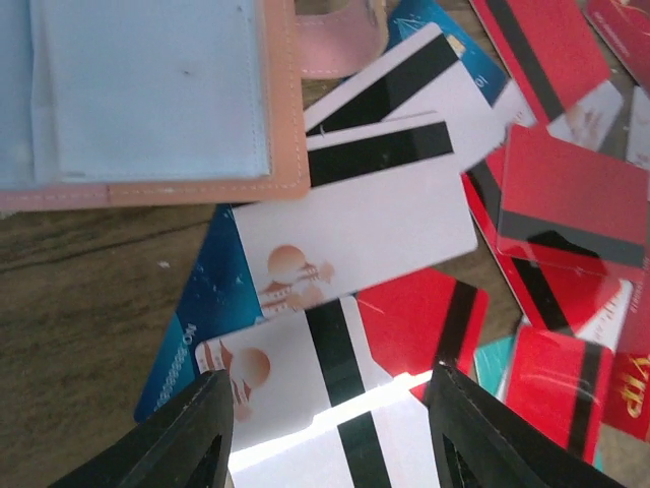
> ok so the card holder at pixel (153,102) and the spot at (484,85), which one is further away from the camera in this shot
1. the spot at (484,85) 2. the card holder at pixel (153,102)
1
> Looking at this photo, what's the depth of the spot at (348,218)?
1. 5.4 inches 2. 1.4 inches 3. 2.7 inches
1
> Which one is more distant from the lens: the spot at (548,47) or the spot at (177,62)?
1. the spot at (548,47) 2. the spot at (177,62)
1
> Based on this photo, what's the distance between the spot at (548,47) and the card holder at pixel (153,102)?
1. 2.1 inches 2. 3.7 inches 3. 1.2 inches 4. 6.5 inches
4
